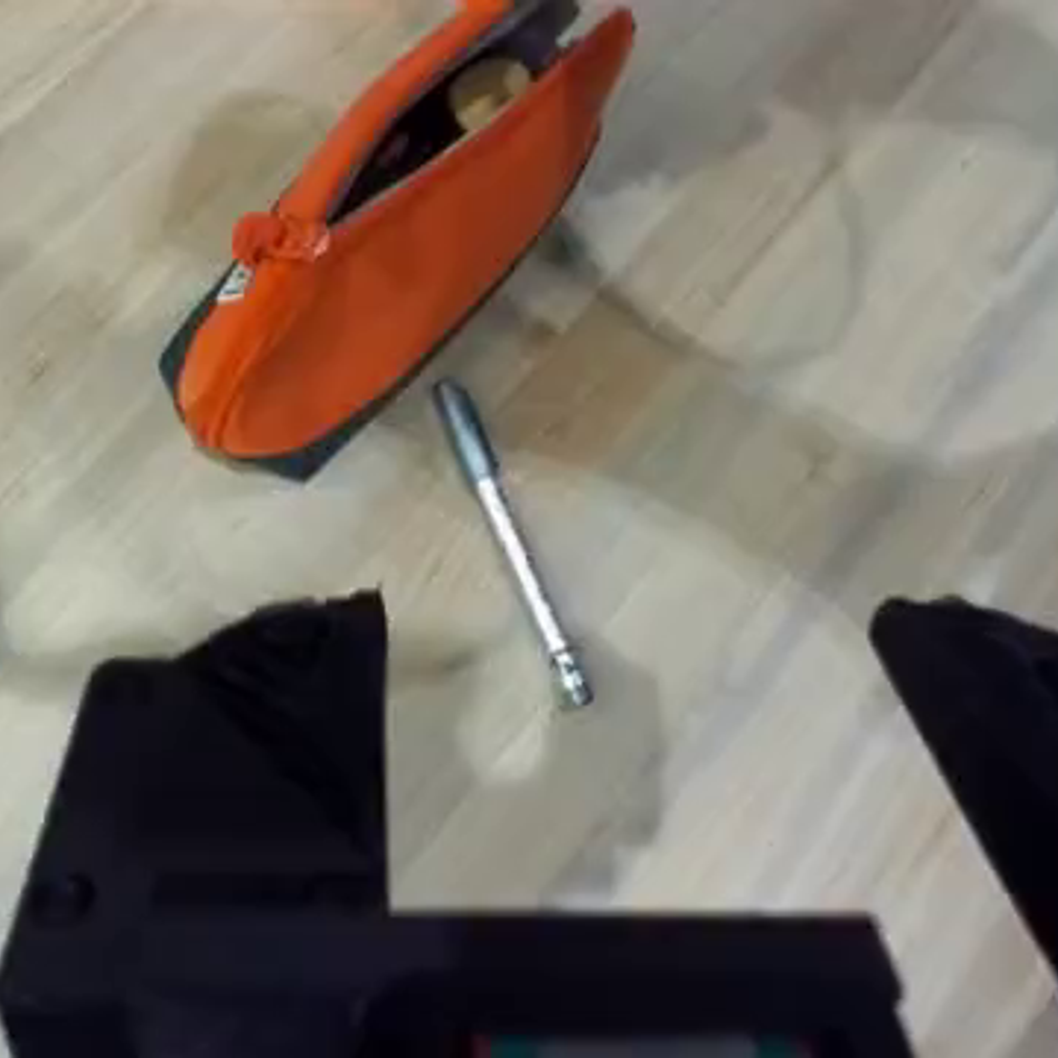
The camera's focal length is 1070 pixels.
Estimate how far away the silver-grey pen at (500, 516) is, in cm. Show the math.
Physical size: about 14.1 cm
Endpoints: (444, 380), (579, 706)
Size in pixels = sqrt((579 - 444)^2 + (706 - 380)^2) = 353 px
Depth = focal length * physical size / size in pixels = 1070 * 14.1 / 353 = 42.7 cm
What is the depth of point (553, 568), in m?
0.437
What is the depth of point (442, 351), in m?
0.447
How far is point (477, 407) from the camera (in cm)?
44.5
